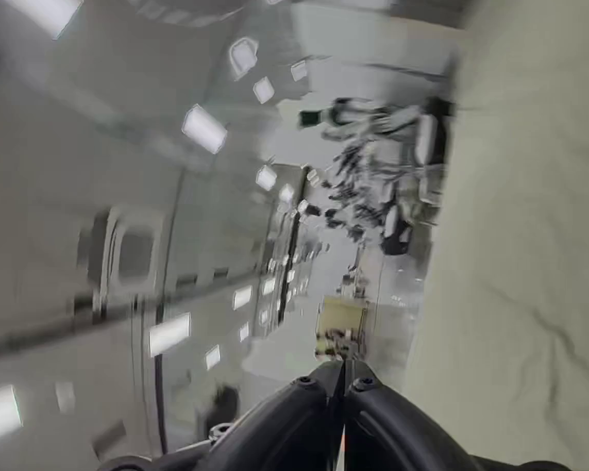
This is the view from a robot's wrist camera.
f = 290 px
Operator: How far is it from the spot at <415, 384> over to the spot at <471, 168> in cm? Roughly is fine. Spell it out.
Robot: Eighty-seven centimetres
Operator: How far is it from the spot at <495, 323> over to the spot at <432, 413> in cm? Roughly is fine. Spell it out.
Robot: Forty-nine centimetres
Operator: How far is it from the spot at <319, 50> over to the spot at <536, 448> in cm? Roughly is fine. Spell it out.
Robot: Three hundred ninety-one centimetres
